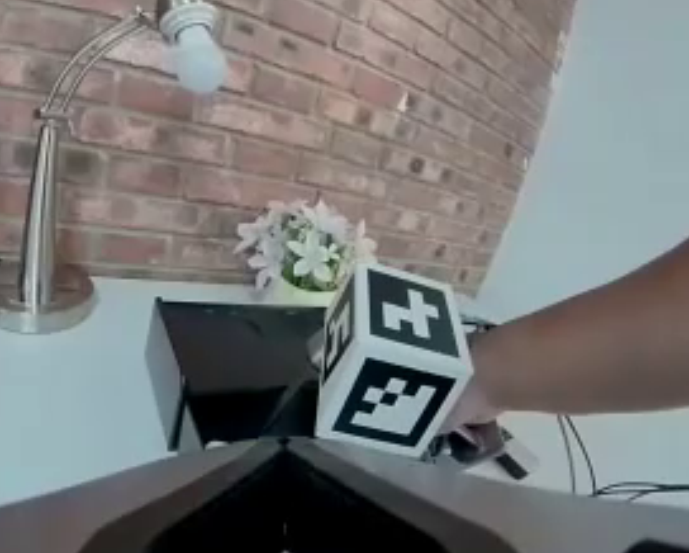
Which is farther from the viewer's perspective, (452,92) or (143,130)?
(452,92)

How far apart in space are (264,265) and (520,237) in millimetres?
838

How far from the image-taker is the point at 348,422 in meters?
0.201

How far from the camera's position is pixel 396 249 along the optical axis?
87.7 centimetres

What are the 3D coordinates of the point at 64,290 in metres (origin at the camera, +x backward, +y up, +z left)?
(-0.418, -0.022, 0.362)

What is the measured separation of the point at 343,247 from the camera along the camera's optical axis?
52.0cm

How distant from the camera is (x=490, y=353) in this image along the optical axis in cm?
24.1

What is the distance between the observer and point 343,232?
1.701 feet

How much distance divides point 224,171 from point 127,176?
15.0 centimetres

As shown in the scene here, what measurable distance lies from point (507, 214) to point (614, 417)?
0.602 m

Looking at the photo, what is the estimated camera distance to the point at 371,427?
0.204 m

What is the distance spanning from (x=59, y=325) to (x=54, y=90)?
27.5cm

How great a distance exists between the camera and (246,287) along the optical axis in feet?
2.197

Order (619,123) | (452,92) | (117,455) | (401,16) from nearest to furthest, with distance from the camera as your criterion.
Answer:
(117,455), (401,16), (452,92), (619,123)

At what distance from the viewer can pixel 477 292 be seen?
46.28 inches

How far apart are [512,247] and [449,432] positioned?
3.151ft

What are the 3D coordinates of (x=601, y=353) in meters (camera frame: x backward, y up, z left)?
(-0.201, -0.044, -0.145)

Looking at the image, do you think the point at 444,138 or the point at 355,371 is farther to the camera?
the point at 444,138

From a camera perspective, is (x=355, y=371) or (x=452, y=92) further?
(x=452, y=92)

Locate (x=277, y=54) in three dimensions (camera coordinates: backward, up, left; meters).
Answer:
(-0.533, 0.345, 0.095)

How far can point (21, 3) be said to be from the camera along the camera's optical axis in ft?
1.000

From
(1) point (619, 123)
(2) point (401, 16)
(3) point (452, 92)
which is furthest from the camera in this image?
(1) point (619, 123)

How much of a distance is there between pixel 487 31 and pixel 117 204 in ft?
2.740
